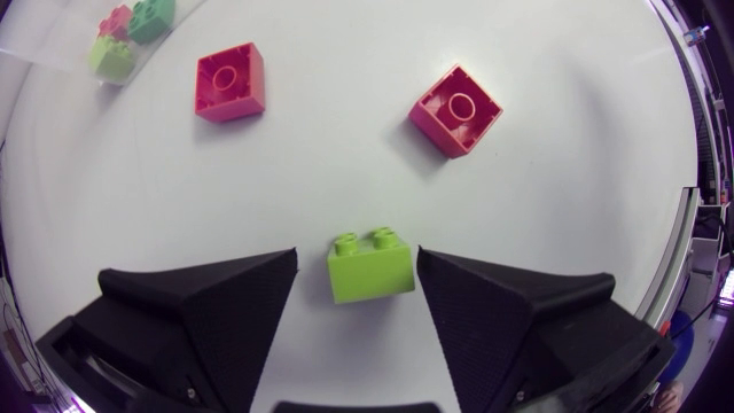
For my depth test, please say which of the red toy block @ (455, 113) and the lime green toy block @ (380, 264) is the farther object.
red toy block

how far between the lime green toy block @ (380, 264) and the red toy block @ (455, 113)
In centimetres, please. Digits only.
7.9

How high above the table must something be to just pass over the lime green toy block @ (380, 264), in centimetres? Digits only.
3.8

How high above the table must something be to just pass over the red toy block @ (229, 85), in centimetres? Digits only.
2.2

